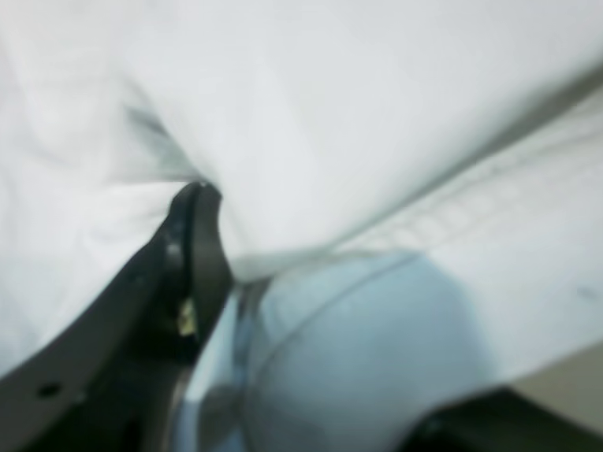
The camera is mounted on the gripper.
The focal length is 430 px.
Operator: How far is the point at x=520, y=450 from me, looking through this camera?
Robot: 4.7 cm.
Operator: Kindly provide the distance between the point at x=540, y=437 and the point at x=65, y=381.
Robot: 5.9 cm.
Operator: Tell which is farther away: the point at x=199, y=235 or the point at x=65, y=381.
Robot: The point at x=199, y=235.
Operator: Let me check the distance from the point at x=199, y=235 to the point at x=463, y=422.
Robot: 5.9 cm.
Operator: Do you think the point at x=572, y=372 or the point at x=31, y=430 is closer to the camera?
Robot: The point at x=31, y=430.
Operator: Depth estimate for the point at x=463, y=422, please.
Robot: 5.3 cm.
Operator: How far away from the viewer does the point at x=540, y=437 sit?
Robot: 5.0 cm.
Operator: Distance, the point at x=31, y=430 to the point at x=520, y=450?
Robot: 5.4 cm.
